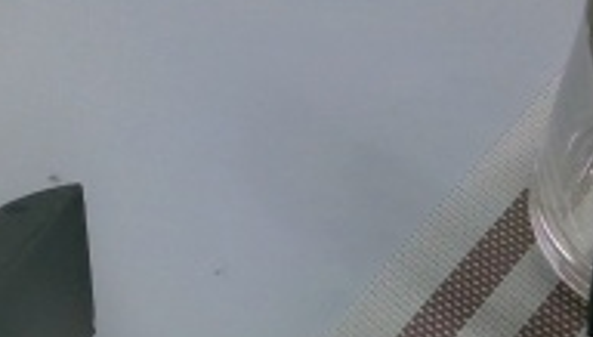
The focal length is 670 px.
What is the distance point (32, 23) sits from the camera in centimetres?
24.5

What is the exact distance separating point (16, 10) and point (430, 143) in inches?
6.29

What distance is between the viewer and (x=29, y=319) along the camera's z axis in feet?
0.259

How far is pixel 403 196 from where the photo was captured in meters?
0.198

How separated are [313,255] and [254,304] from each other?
2.2 centimetres

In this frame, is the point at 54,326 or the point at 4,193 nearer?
the point at 54,326

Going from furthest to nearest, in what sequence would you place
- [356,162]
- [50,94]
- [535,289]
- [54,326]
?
[50,94] > [356,162] > [535,289] > [54,326]

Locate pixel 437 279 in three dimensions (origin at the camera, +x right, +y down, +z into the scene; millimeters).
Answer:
(39, 31, 186)

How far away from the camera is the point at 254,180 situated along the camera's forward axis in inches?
8.11

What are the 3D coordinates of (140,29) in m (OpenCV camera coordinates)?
(-0.055, -0.049, 0.236)

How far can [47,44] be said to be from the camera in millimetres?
239

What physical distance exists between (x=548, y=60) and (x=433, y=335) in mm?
93

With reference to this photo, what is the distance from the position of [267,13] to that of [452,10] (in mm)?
62

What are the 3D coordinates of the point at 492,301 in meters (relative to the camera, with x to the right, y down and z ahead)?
(0.053, 0.036, 0.182)

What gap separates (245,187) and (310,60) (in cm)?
4.8

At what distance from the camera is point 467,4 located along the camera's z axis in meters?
0.222

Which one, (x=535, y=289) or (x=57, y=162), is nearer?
(x=535, y=289)

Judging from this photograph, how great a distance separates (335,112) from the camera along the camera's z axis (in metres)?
0.212

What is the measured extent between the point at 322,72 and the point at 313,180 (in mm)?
38

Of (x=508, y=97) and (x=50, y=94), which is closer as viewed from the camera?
(x=508, y=97)

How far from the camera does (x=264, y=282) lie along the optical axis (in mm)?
192

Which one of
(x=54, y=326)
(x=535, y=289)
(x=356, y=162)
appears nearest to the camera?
(x=54, y=326)

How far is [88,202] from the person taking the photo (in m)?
0.211
